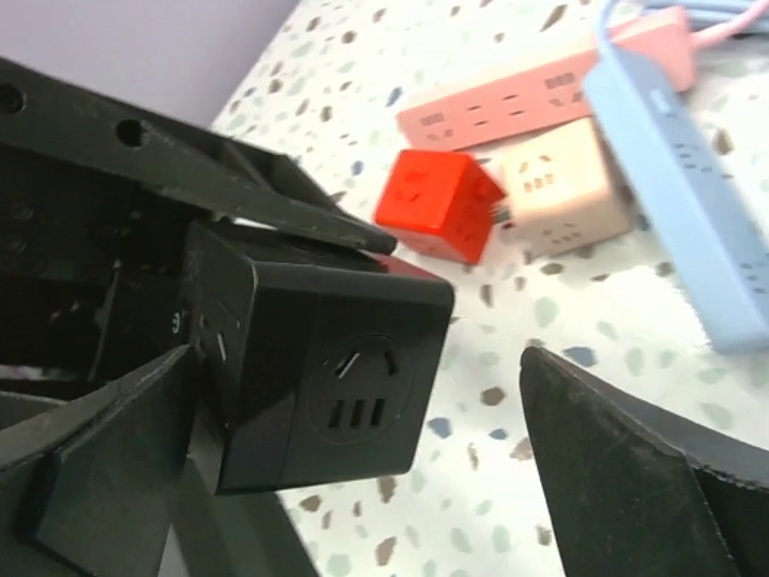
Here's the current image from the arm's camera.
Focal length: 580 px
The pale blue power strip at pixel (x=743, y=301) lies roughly 20.2 cm from the fingertips.
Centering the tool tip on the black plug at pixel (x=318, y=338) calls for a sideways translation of 0.9 cm to the left.
